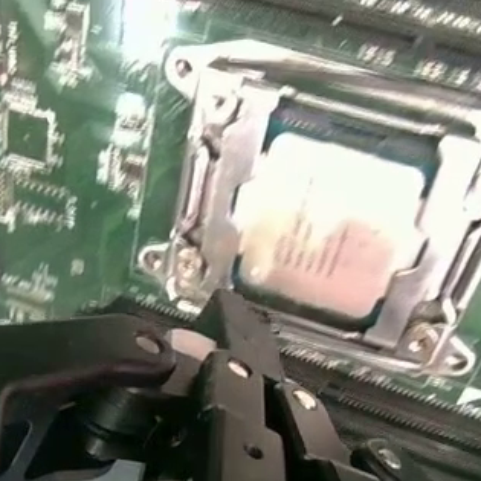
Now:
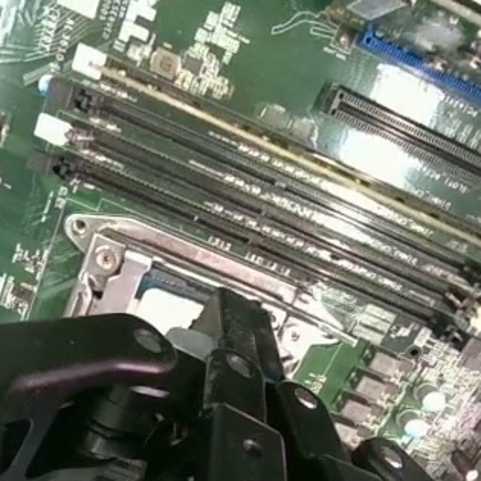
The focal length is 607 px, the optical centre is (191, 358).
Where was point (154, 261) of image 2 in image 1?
[283, 96]
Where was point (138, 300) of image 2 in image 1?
[265, 154]
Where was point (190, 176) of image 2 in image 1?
out of view
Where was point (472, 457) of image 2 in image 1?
out of view
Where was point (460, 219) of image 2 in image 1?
out of view
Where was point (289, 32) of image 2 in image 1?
out of view
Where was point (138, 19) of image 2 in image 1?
out of view
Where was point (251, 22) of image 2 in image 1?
out of view
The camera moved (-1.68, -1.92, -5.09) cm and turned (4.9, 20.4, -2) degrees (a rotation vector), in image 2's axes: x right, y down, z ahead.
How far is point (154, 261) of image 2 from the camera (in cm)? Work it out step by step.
In image 1: (283, 96)
Lens distortion: small
With the camera's turn undone = (283, 96) rotated by (-4.9, -20.4, 2) degrees = (73, 154)
Shift in y = 154 - 261 = -107 px
Pixels from centre = 154 - 358 = -204 px
Depth = (focal length · move down - pixels from centre · move ahead) / shift = (607 · (-1.92) - (-204) · (-5.09)) / (-107) = (-1165.44 - 1038.36) / (-107) = -2203.8 / (-107) = 20.6 cm
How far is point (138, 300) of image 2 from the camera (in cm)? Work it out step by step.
In image 1: (265, 154)
Lens distortion: small
With the camera's turn undone = (265, 154) rotated by (-4.9, -20.4, 2) degrees = (53, 206)
Shift in y = 206 - 300 = -94 px
Pixels from centre = 206 - 358 = -152 px
Depth = (focal length · move down - pixels from centre · move ahead) / shift = (607 · (-1.92) - (-152) · (-5.09)) / (-94) = (-1165.44 - 773.68) / (-94) = -1939.12 / (-94) = 20.6 cm
